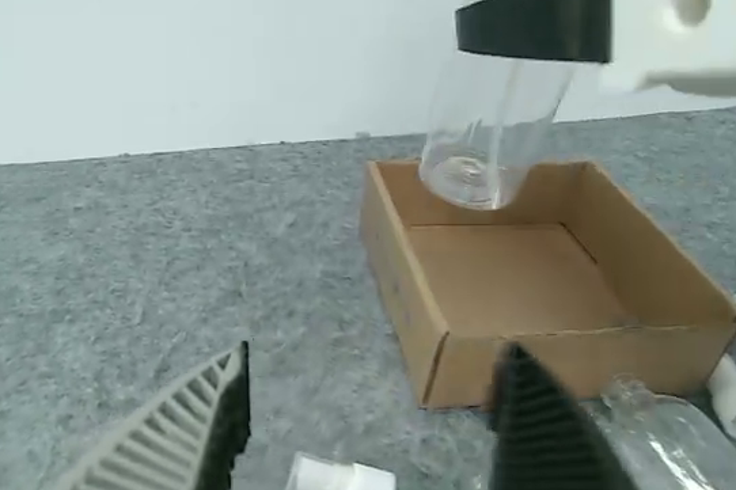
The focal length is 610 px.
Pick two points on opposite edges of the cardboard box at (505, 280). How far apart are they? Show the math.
Actual size ≈ 16.9 cm
Endpoints: (378, 286), (699, 271)
Size in the image = √((699 - 378)² + (286 - 271)²) = 321 px
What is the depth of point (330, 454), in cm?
28.2
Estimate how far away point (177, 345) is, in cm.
33.0
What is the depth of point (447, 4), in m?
0.491
